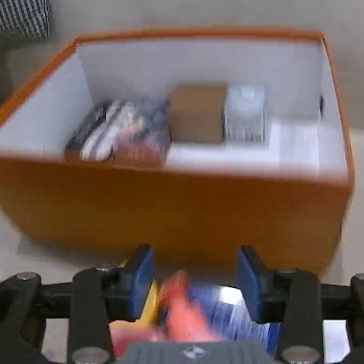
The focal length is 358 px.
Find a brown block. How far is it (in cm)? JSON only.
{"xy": [197, 119], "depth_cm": 38.3}
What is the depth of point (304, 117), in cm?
41.6
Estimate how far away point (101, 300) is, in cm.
7.6
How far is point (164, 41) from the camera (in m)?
0.391
